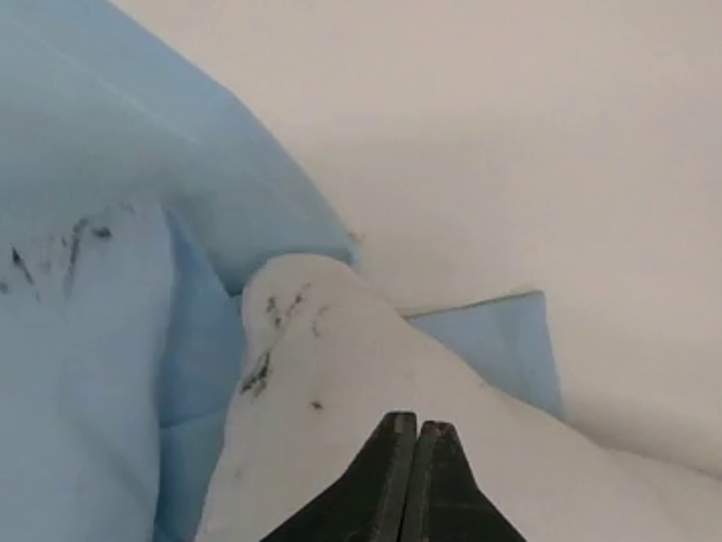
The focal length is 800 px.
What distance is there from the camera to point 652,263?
0.455 metres

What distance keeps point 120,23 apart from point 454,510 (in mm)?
319

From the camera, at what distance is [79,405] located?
0.302 metres

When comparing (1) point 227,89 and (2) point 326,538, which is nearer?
(2) point 326,538

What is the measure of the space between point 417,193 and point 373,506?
0.317m

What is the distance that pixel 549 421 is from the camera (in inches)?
13.80

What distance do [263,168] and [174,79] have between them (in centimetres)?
5.3

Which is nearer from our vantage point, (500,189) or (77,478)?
(77,478)

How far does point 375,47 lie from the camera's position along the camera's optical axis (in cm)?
40.5

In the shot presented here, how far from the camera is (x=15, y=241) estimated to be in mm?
326

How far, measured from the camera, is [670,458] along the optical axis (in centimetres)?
44.8

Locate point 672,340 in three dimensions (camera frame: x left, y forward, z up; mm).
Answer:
(-186, 457, -41)

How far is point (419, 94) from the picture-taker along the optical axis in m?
0.411

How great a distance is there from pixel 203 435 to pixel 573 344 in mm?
213

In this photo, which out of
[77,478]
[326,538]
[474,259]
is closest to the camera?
[326,538]

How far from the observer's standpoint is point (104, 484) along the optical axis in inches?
11.70

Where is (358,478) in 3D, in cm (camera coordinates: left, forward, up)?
(0.0, 10.8, -2.8)

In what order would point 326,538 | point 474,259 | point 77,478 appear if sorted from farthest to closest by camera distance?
point 474,259 > point 77,478 > point 326,538

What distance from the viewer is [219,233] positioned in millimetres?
367

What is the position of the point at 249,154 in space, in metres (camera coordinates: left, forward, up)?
(0.050, 0.375, 0.052)

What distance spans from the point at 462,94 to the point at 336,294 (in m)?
0.158

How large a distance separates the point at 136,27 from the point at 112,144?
5.3 cm

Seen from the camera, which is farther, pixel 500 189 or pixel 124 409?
pixel 500 189
